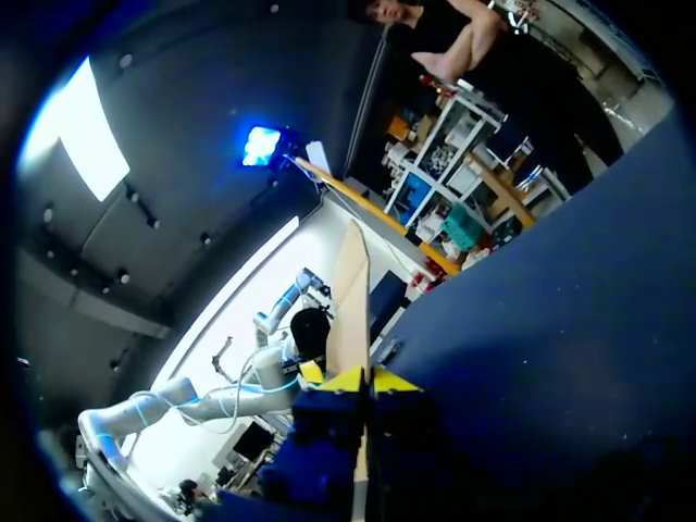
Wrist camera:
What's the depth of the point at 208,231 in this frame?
267 cm

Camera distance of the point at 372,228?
371 cm

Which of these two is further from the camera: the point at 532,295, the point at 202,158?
the point at 202,158

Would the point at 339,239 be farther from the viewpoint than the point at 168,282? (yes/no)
yes

